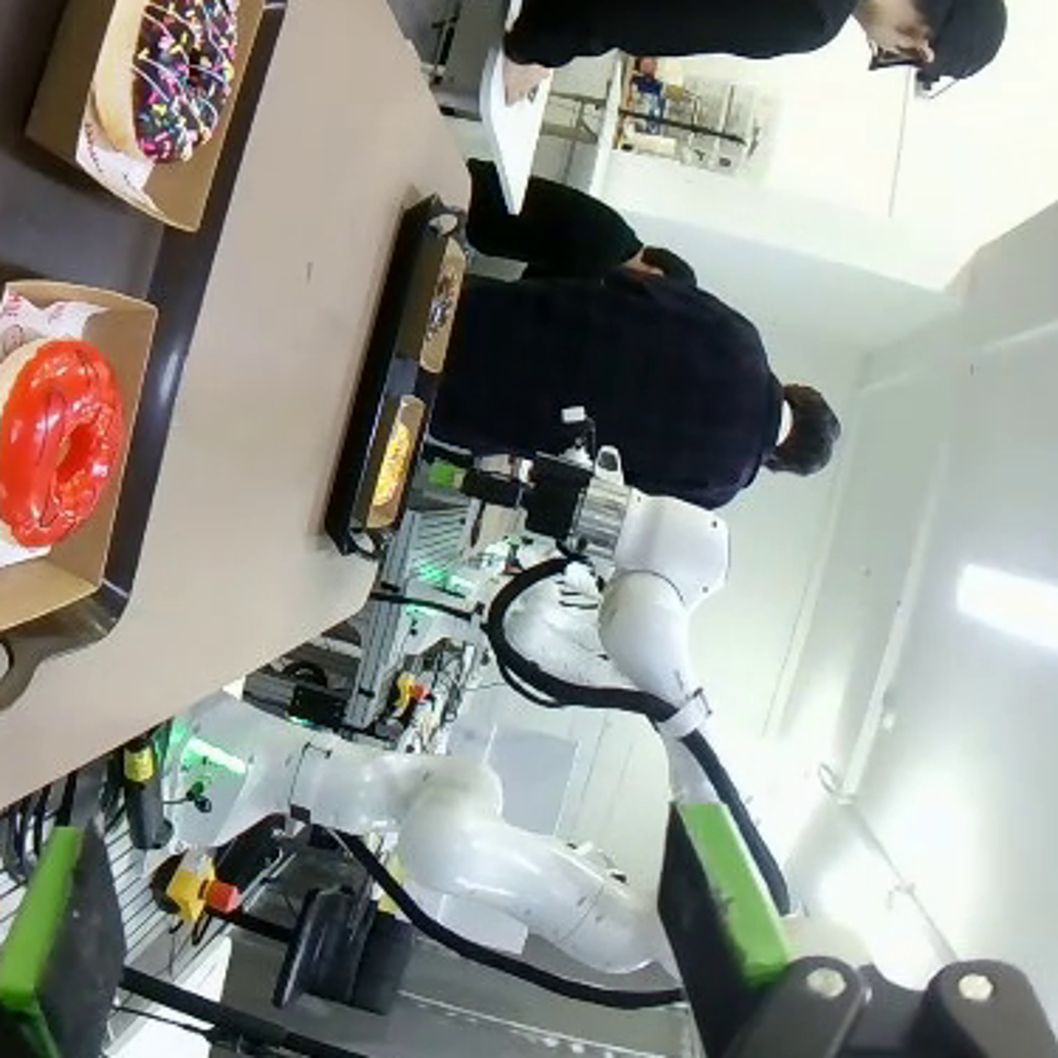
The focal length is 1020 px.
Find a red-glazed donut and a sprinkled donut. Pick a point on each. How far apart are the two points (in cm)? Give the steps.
Red-glazed donut: at (60, 416), depth ≈ 40.6 cm
Sprinkled donut: at (173, 29), depth ≈ 39.8 cm
Difference across the image ≈ 17.2 cm
Depth difference = 40.6 - 39.8 = 0.8 cm
Total distance = sqrt(difference across the image^2 + depth difference^2) = sqrt(17.2^2 + 0.8^2) = 17.2 cm
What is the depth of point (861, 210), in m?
4.563
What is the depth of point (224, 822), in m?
1.207
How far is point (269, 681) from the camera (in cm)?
264.6
